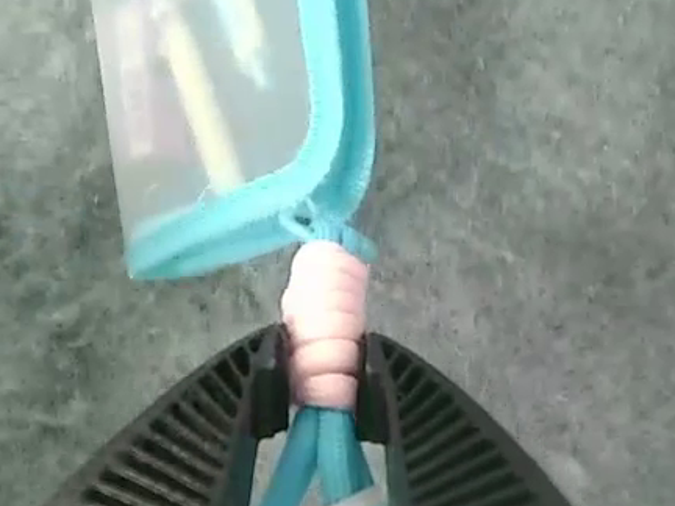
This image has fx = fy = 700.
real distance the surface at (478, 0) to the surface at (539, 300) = 0.125 m
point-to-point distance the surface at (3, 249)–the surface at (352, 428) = 0.206 m
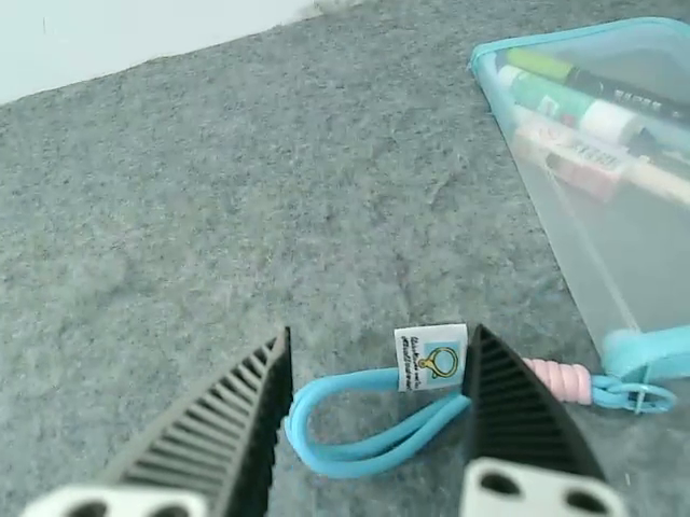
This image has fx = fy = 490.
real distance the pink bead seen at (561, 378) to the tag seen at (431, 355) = 0.052 m
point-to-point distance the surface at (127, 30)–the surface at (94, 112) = 0.080 m
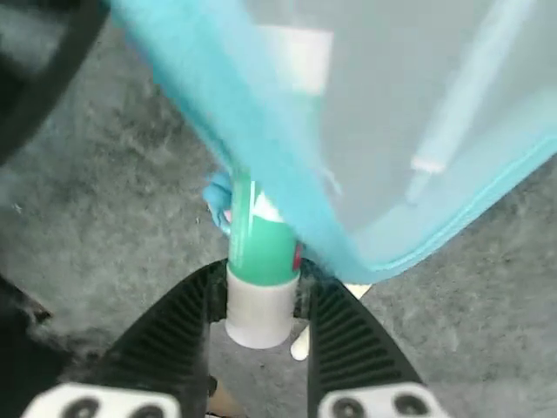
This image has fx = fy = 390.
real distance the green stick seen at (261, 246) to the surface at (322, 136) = 0.082 m
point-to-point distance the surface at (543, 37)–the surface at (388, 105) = 0.065 m
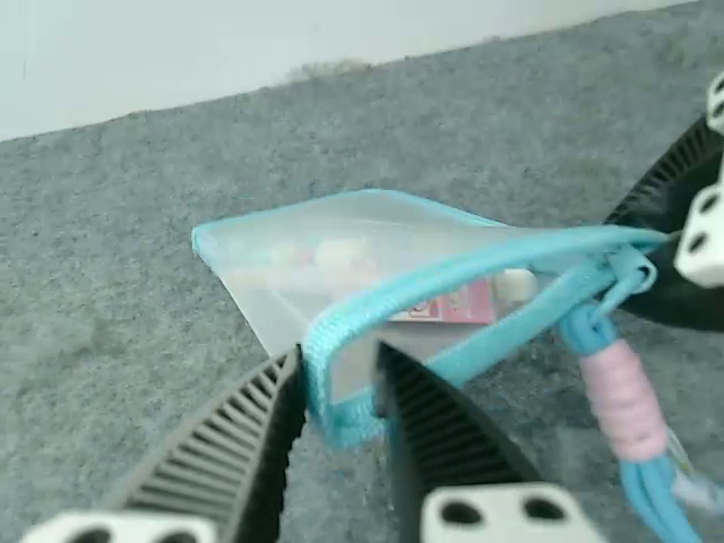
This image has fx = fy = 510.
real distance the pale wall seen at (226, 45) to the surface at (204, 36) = 0.019 m
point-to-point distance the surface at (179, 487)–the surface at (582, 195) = 0.310 m
